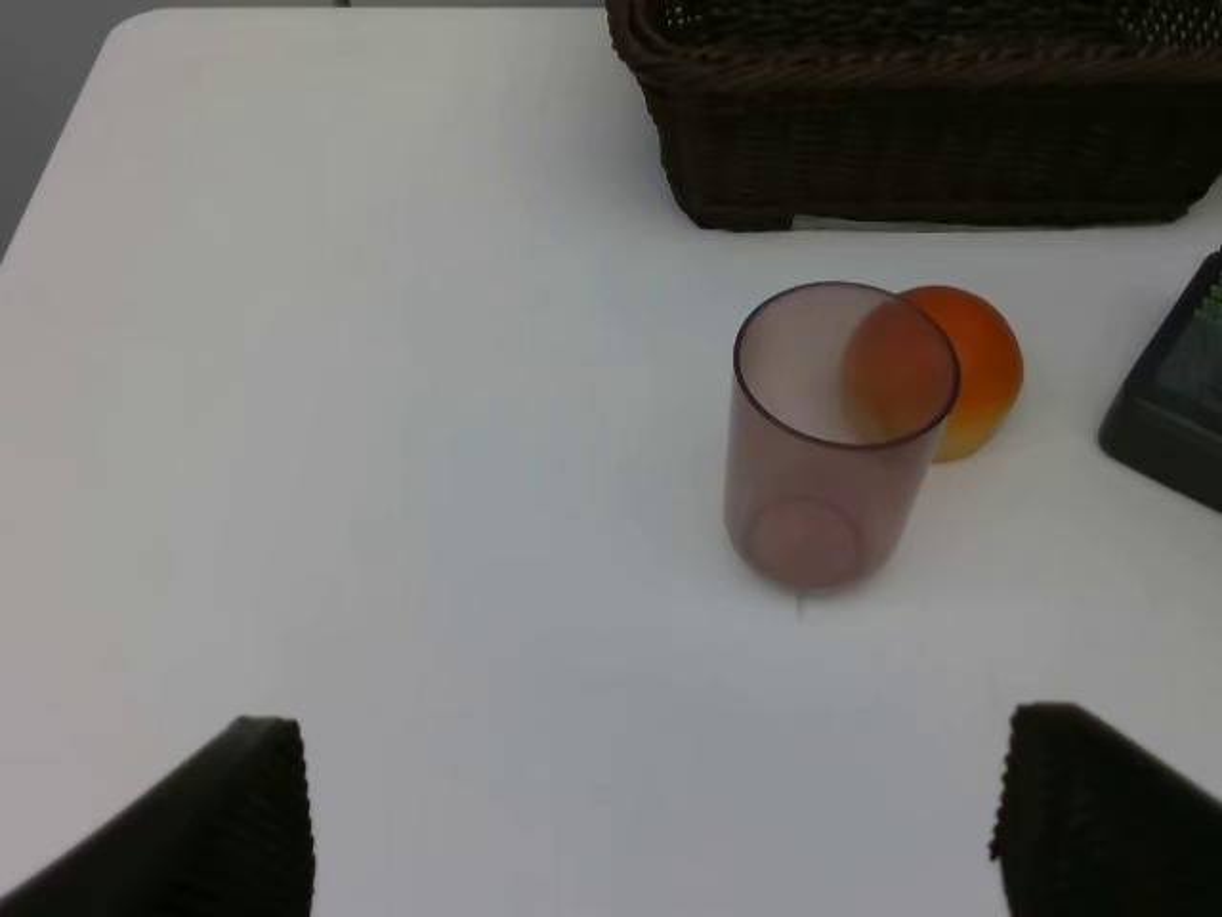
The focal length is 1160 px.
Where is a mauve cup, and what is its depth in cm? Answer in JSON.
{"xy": [846, 373], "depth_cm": 40.6}
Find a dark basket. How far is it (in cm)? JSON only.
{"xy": [986, 113], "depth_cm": 46.1}
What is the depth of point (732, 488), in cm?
40.7
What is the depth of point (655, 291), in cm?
51.7
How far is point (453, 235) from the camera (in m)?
0.538
